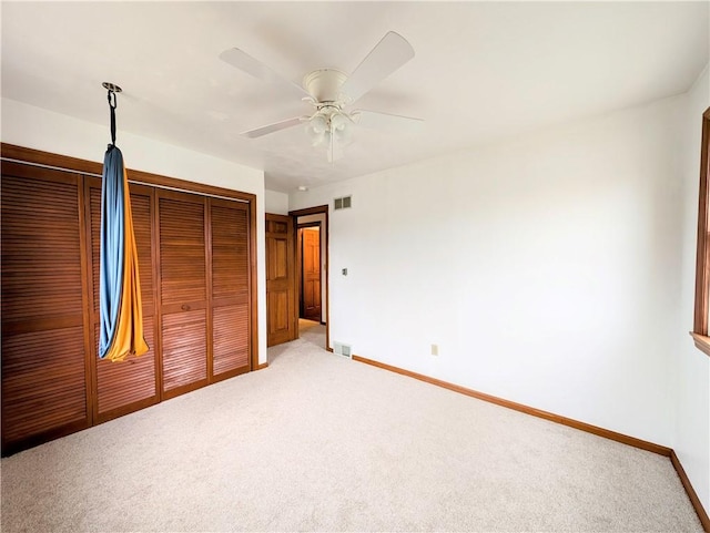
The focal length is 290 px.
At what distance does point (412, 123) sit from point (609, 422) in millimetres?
2571

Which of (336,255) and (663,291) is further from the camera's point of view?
(336,255)

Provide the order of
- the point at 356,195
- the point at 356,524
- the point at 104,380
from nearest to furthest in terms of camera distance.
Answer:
the point at 356,524 < the point at 104,380 < the point at 356,195

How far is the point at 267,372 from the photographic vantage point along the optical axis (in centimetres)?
337

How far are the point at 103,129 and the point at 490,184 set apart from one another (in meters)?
3.27

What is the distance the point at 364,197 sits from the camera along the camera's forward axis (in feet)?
12.2

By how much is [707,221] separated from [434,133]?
176cm

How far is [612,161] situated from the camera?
211cm

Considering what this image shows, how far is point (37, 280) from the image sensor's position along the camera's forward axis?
2.03 m

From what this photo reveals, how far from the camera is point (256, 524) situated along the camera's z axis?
148 cm

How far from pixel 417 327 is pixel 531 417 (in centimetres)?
126

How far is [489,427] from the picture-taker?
231 cm

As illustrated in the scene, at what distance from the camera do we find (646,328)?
202cm

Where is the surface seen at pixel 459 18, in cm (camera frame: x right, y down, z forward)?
(45, -107, 126)

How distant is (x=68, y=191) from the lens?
2.15 metres

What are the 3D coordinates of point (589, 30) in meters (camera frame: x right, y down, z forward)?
(1.08, -1.08, 1.33)

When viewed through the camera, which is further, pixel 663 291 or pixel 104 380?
pixel 104 380

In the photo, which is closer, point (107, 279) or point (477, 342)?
point (107, 279)

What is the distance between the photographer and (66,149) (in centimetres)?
213

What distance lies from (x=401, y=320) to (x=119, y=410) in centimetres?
273

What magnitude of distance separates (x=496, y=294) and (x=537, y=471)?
135 centimetres

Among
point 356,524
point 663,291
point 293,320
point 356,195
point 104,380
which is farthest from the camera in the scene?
point 293,320

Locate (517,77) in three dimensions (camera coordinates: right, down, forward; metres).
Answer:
(0.94, -1.09, 1.68)
